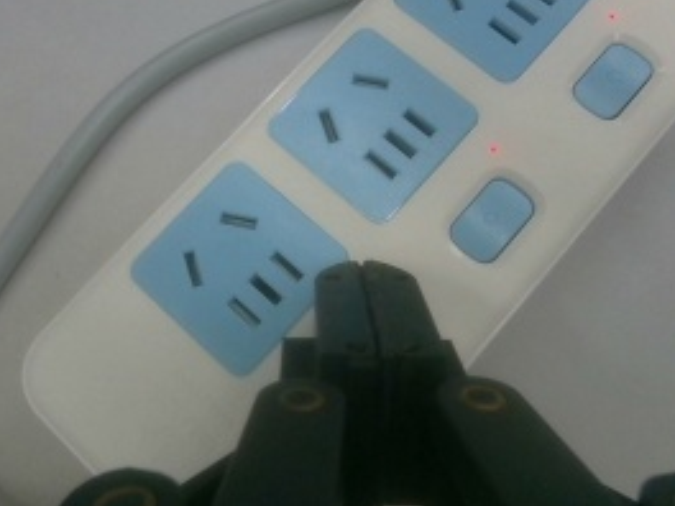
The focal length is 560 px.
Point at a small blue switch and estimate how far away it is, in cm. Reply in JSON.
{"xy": [617, 72], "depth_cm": 12.0}
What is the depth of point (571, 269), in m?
0.141
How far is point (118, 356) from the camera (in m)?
0.113
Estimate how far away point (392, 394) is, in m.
0.076
